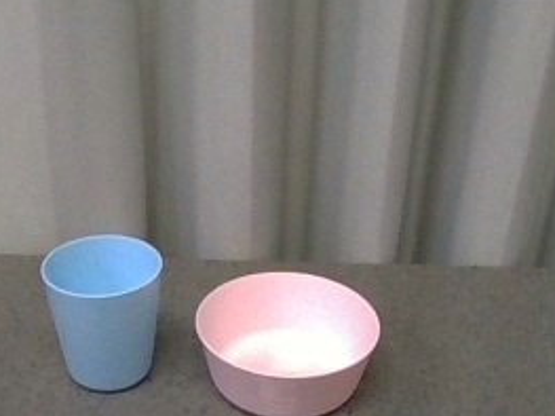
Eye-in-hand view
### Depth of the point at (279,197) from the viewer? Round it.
0.72 metres.

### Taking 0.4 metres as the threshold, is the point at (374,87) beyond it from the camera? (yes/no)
Yes.

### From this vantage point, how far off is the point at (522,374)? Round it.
0.58 metres.

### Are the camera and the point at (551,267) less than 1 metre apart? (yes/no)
Yes.

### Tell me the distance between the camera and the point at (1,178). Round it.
0.68 metres.

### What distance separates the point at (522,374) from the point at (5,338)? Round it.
0.36 metres.

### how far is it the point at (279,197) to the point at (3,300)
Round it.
0.24 metres.

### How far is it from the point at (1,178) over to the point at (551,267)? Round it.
0.48 metres.

